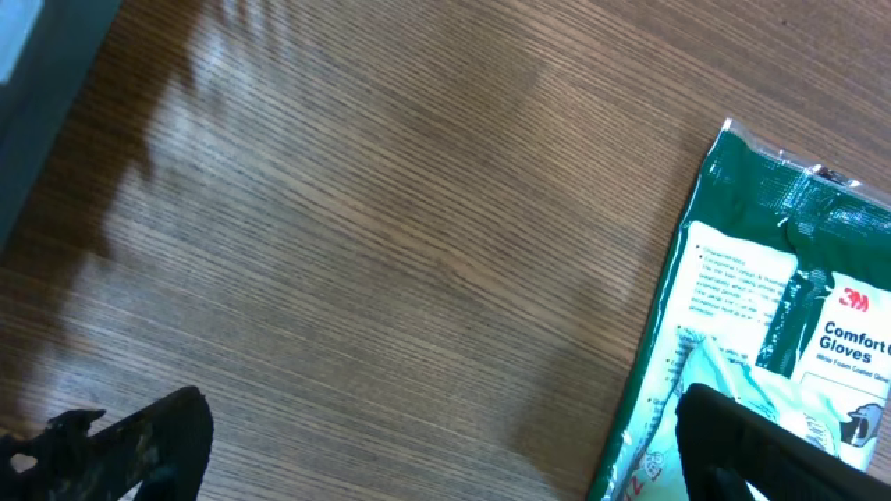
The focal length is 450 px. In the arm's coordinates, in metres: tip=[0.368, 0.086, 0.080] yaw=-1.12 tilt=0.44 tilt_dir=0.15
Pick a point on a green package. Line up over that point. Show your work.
Green package: at (774, 285)
Spot straight below the gripper: (413, 323)
Gap right in the image ~ 0.163 m
Gap up in the image ~ 0.016 m
Image right, in the arm's axes = (cos(yaw), sin(yaw)) = (cos(-1.12), sin(-1.12)) = (0.436, -0.900)
Image up, in the arm's axes = (-sin(yaw), cos(yaw)) = (0.900, 0.436)
Move = gap right * image right + gap up * image up = 0.163 * (0.436, -0.900) + 0.016 * (0.900, 0.436) = (0.085, -0.140) m
New position = tip + move = (0.368, 0.086) + (0.085, -0.140) = (0.453, -0.054) m
Distance to move = sqrt(0.085**2 + (-0.140)**2) = 0.164 m
Lined up before the move (within 0.02 m)? 0.164 >= 0.02, so no
